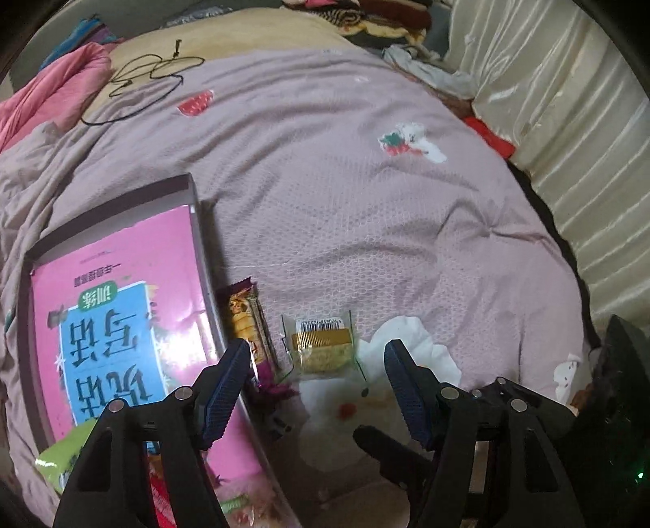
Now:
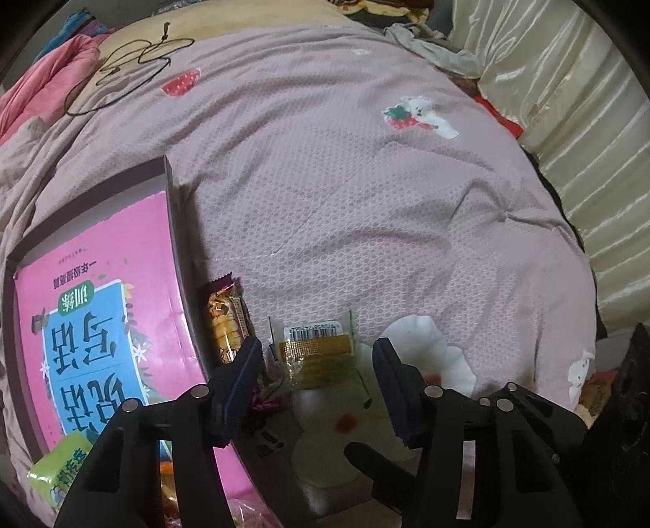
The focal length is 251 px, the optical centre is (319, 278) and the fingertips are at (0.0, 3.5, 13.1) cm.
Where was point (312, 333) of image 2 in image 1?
[319, 326]
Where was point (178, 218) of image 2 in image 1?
[200, 230]
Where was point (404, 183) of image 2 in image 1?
[395, 204]
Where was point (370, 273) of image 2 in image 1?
[366, 280]
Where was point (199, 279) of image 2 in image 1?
[218, 283]
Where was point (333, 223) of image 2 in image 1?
[336, 238]
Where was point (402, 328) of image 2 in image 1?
[394, 327]
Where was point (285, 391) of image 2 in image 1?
[294, 378]
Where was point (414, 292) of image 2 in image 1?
[404, 296]
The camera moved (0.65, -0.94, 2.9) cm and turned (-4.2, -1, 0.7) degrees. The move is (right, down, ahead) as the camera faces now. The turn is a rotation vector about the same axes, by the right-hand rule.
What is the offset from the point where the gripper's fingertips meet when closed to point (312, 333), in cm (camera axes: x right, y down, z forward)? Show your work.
In image 1: (319, 326)
Lens distortion: small
With the camera's turn undone = (319, 326) rotated by (4.2, 1, -0.7) degrees = (324, 307)
Parallax in y = 307 − 333 = -26 px
Pixels from centre = 307 − 278 = 29 px
Depth = (focal length × move down − pixels from centre × move ahead) ÷ parallax = (251 × (-0.94) − 29 × 2.9) ÷ (-26) = (-235.94 − 84.1) ÷ (-26) = -320.04 ÷ (-26) = 12.3 cm
Right of the camera = (x − centre x) × depth ÷ focal length = (312 − 319) × 12.3 ÷ 251 = -0.3 cm
Down from the camera = (y − centre y) × depth ÷ focal length = (333 − 278) × 12.3 ÷ 251 = 2.7 cm
Offset = (right, down, depth) − fingertips = (-0.3, 2.7, 12.3) − (0.0, 3.5, 13.1) = (-0.3, -0.8, -0.8) cm
Would closing now pinch that exact spot? yes
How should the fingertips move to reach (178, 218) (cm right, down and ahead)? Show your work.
In image 1: (200, 230)
Lens distortion: too large to triangulate
Estimated depth ≈ 14.1 cm
Right of the camera ≈ -9.2 cm
Down from the camera ≈ -3.9 cm
Offset = (right, down, depth) − fingertips = (-9.2, -3.9, 14.1) − (0.0, 3.5, 13.1) = (-9.2, -7.4, 1.0) cm
Would closing now pinch that exact spot? no
